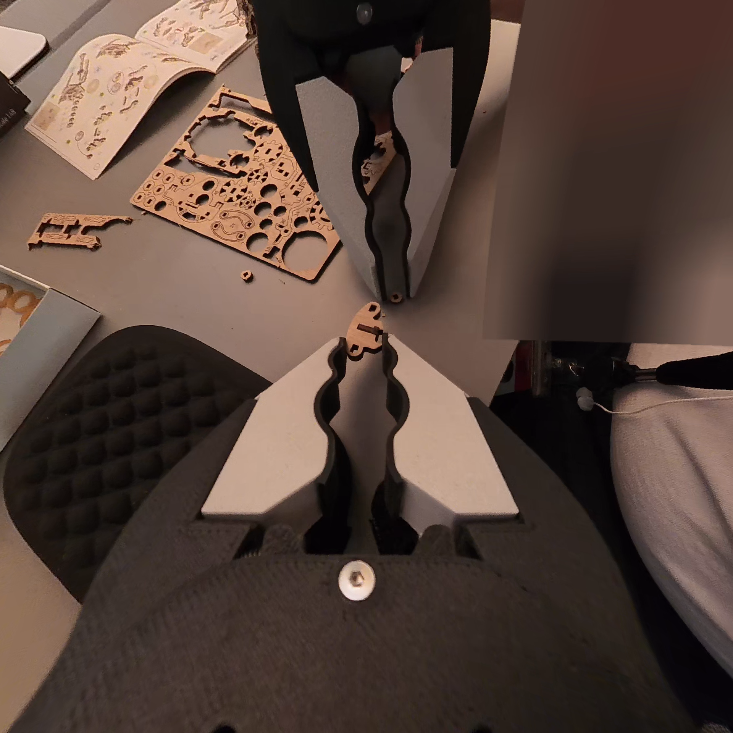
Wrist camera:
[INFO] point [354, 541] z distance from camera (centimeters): 14.5
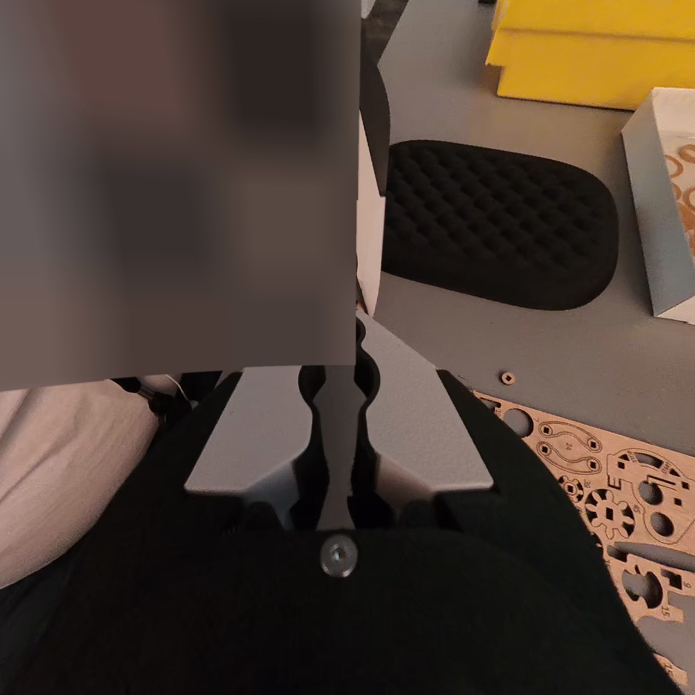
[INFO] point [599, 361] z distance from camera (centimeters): 19.2
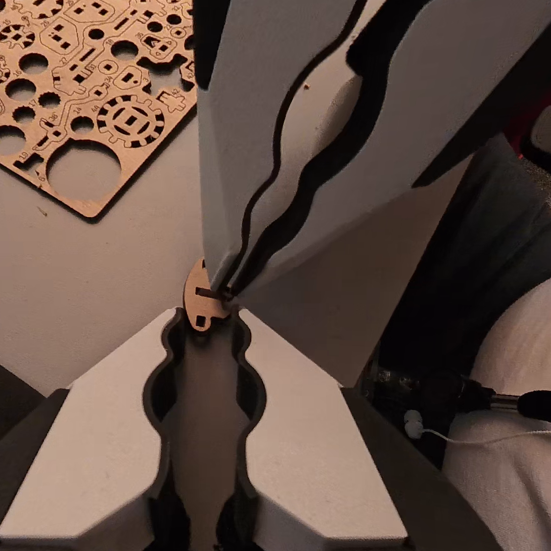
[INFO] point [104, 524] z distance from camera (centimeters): 5.5
